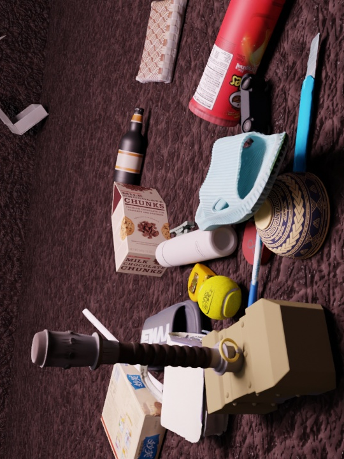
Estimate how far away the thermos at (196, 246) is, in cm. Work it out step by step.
Edge pixels: (155, 255), (237, 237)
Physical size parallel to the image plane ≈ 14.4 cm
Size in the image = √((237 - 155)² + (255 - 237)²) = 84 px
Focal length ≈ 580 px
Distance = focal length · physical size / size in the image = 580 · 14.4 / 84 = 99.4 cm
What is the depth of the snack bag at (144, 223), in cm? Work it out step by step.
Edge pixels: (142, 186), (138, 274)
Physical size parallel to the image plane ≈ 18.1 cm
Size in the image = √((142 - 138)² + (274 - 186)²) = 88 px
Distance = focal length · physical size / size in the image = 580 · 18.1 / 88 = 119.3 cm
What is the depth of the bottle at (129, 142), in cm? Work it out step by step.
Edge pixels: (138, 107), (126, 183)
Physical size parallel to the image plane ≈ 18.2 cm
Size in the image = √((138 - 126)² + (183 - 107)²) = 77 px
Distance = focal length · physical size / size in the image = 580 · 18.2 / 77 = 137.1 cm
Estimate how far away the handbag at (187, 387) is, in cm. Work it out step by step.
Edge pixels: (167, 332), (198, 441)
Physical size parallel to the image plane ≈ 17.8 cm
Size in the image = √((198 - 167)² + (441 - 332)²) = 113 px
Distance = focal length · physical size / size in the image = 580 · 17.8 / 113 = 91.4 cm
